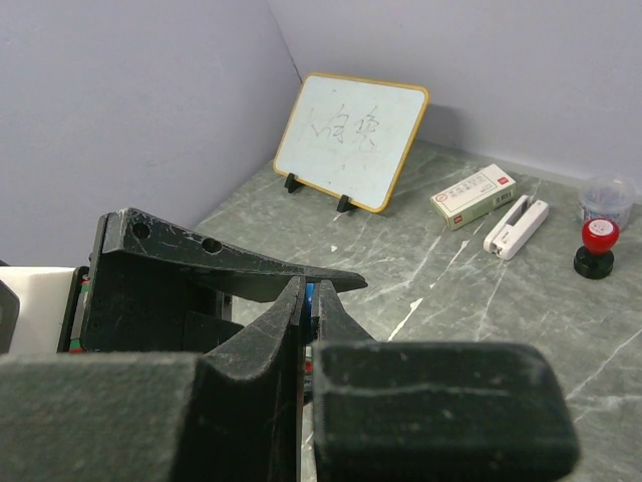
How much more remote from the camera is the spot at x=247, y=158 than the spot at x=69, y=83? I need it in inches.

10.9 inches

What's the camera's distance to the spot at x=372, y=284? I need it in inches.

23.0 inches

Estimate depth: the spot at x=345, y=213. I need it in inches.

27.7 inches

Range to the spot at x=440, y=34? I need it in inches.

23.2 inches

